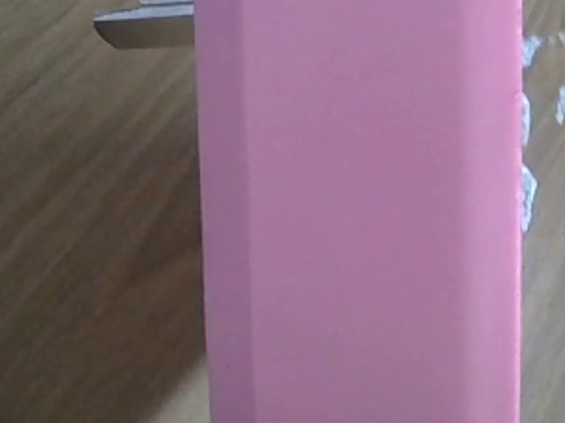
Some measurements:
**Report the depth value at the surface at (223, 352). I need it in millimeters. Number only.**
74

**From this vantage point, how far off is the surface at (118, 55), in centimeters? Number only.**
18.4

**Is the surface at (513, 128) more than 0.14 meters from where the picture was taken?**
no

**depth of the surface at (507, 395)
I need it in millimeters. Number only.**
72

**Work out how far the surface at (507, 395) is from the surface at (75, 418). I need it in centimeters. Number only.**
11.6

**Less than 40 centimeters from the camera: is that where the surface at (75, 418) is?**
yes

